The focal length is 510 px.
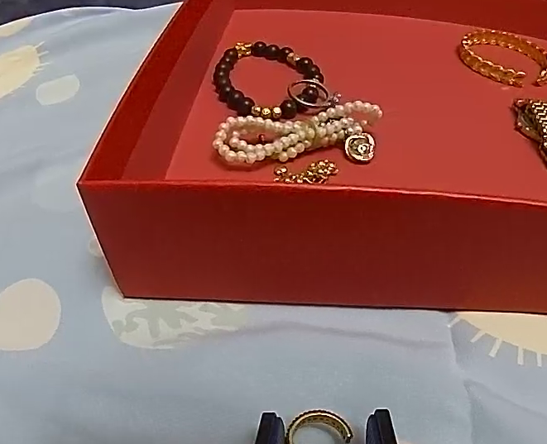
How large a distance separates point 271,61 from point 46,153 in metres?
0.126

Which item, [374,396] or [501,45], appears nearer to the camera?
[374,396]

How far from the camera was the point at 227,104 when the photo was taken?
0.238 m

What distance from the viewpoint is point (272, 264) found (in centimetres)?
14.5

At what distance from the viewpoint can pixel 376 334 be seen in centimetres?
15.1

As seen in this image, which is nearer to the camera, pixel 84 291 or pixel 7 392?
pixel 7 392

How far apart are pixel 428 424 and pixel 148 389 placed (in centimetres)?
8.0

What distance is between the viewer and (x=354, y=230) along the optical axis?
13.3cm

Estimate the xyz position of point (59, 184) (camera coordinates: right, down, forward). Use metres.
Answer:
(-0.090, -0.018, 0.203)

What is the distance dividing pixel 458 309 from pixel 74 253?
5.27 inches

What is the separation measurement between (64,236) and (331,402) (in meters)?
0.115

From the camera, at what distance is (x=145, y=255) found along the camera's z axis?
146 millimetres

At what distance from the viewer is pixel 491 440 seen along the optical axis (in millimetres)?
125

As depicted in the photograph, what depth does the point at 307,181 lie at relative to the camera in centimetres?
19.8

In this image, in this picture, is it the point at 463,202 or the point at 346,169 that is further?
the point at 346,169

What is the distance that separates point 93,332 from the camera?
153 mm

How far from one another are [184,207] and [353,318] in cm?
6.2

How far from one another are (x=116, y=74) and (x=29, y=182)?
0.090 meters

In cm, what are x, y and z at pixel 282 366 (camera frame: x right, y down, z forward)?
(0.2, 4.2, 14.4)

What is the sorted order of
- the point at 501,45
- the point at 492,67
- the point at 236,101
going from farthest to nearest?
the point at 501,45 > the point at 492,67 > the point at 236,101

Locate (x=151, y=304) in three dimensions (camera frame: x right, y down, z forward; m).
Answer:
(-0.040, 0.026, 0.160)

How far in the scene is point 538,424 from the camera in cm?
12.7

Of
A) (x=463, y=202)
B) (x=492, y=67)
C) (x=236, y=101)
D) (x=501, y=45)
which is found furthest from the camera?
(x=501, y=45)
